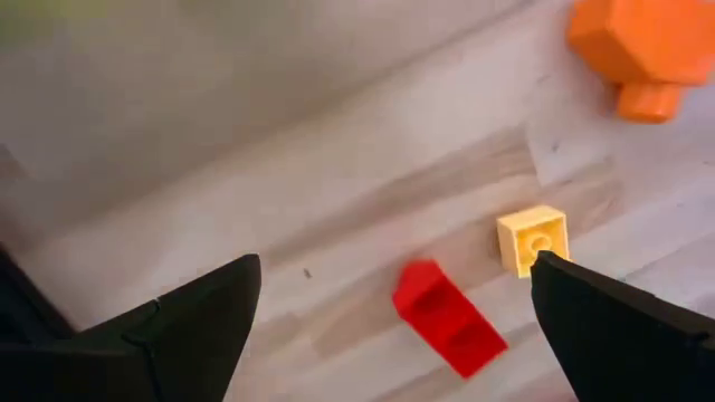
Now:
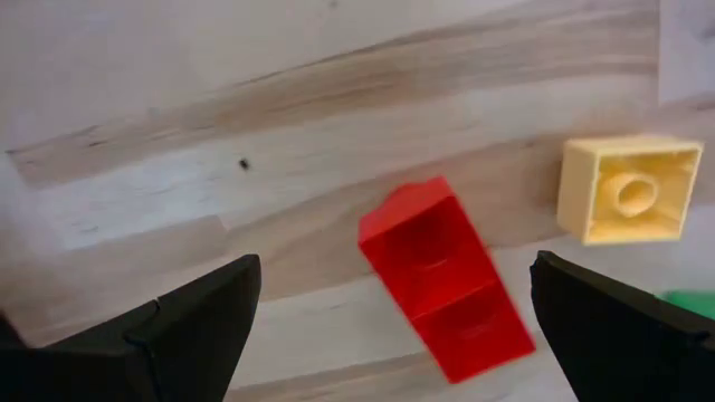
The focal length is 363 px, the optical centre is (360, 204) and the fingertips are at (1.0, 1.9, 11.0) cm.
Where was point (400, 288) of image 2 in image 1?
[423, 328]
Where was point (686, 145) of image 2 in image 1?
[557, 214]
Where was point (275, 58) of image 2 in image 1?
[317, 209]
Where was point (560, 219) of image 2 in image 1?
[503, 264]
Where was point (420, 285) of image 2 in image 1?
[433, 323]
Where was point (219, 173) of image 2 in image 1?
[290, 284]
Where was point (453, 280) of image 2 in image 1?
[451, 317]
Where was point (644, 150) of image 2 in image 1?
[536, 221]
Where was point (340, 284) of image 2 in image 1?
[381, 333]
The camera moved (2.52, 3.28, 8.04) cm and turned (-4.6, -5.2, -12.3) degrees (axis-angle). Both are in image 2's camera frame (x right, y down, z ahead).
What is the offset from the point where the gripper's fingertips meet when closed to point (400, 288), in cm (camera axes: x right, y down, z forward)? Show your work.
Match in image 1: (423, 328)
Lens distortion: small
Without the rotation = (423, 328) rotated by (4.6, 5.2, 12.3) degrees = (430, 312)
Parallax in x = 430 - 400 = 30 px
Pixels from centre = 430 - 360 = 70 px
Depth = (focal length · move right - pixels from centre · move ahead) / parallax = (363 · 2.52 - 70 · 8.04) / 30 = (914.76 - 562.8) / 30 = 351.96 / 30 = 11.7 cm
Right of the camera = (x - centre x) · depth / focal length = (400 - 360) · 11.7 / 363 = 1.3 cm
Down from the camera = (y - centre y) · depth / focal length = (288 - 204) · 11.7 / 363 = 2.7 cm
From the fingertips = (right, down, depth) - fingertips = (1.3, 2.7, 11.7) - (1.0, 1.9, 11.0) = (0.3, 0.8, 0.7) cm
Between the fingers? maybe
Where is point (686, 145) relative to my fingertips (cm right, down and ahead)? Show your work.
Match in image 1: (557, 214)
Lens distortion: small
Without the rotation = (557, 214) rotated by (4.6, 5.2, 12.3) degrees = (597, 232)
Parallax in x = 597 - 686 = -89 px
Pixels from centre = 597 - 360 = 237 px
Depth = (focal length · move right - pixels from centre · move ahead) / parallax = (363 · 2.52 - 237 · 8.04) / (-89) = (914.76 - 1905.48) / (-89) = -990.72 / (-89) = 11.1 cm
Right of the camera = (x - centre x) · depth / focal length = (686 - 360) · 11.1 / 363 = 10.0 cm
Down from the camera = (y - centre y) · depth / focal length = (145 - 204) · 11.1 / 363 = -1.8 cm
From the fingertips = (right, down, depth) - fingertips = (10.0, -1.8, 11.1) - (1.0, 1.9, 11.0) = (9.0, -3.7, 0.1) cm
Between the fingers? no
